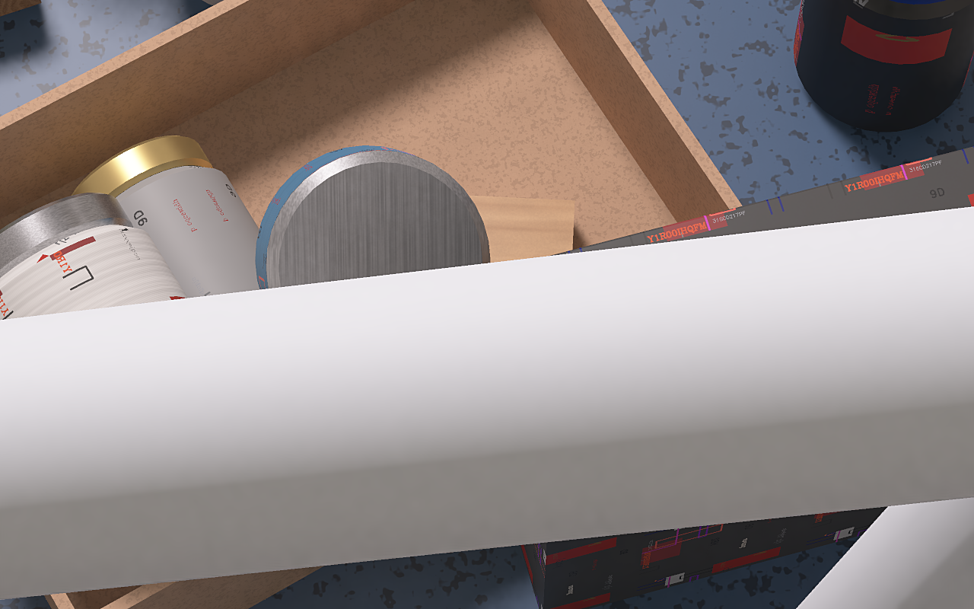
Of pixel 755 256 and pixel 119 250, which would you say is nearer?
pixel 755 256

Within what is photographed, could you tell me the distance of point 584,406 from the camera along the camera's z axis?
0.674 m

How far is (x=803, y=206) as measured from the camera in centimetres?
104.7

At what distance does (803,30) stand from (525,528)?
2.021ft

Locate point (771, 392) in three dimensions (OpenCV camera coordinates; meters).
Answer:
(0.060, 0.019, 0.670)

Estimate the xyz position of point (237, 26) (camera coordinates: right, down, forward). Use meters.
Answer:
(-0.099, -0.111, 1.253)

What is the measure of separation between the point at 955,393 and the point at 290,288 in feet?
0.497

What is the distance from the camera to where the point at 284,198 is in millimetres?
1166

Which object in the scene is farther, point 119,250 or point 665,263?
point 119,250

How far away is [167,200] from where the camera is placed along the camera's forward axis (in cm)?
121.4

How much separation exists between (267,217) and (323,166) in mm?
32

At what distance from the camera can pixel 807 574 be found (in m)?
1.229

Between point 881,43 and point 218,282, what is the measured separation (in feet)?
0.895

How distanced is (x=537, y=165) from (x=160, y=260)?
0.196 metres

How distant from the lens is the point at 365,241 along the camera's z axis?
3.823 feet

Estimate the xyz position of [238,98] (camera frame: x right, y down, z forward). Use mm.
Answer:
(-103, -85, 1304)

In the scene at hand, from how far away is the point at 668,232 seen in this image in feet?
3.423

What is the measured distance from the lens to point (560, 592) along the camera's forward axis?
119.2 centimetres

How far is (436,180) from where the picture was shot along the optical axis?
3.834 ft

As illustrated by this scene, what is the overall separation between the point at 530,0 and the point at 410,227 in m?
0.183
